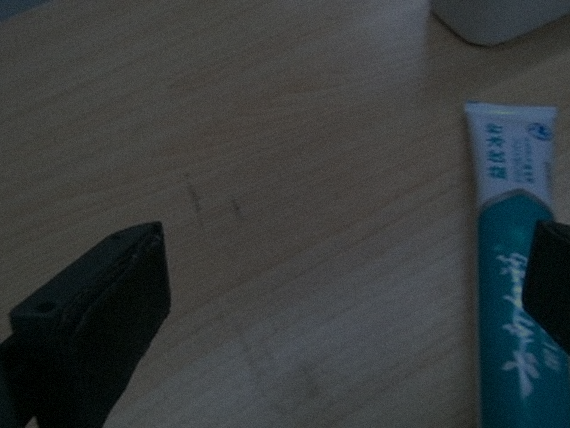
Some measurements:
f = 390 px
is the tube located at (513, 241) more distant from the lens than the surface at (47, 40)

nope

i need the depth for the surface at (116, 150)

25.9 cm from the camera.

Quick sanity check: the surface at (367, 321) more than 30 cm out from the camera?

nope

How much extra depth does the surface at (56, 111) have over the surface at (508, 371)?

Around 15.8 cm deeper.

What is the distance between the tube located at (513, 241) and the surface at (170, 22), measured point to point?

Close to 29.8 cm.

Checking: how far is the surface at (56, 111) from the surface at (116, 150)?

Estimated: 7.4 cm.

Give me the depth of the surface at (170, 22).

It's roughly 31.6 cm from the lens.

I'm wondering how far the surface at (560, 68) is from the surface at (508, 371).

Straight line: 18.6 cm.

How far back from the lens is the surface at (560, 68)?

21.9 cm from the camera.

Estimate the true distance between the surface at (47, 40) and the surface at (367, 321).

It's about 35.2 cm.

